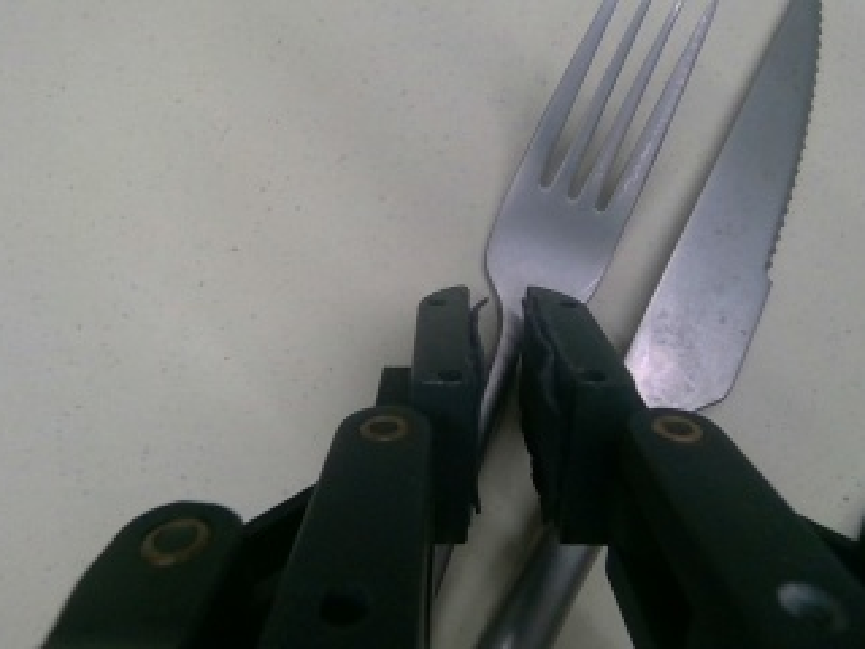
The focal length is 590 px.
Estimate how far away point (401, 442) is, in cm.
6.8
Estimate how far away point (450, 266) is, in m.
0.113
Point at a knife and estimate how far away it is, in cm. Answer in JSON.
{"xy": [706, 301], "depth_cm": 11.2}
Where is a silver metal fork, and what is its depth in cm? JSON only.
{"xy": [563, 212], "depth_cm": 10.2}
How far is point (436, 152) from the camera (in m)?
0.117
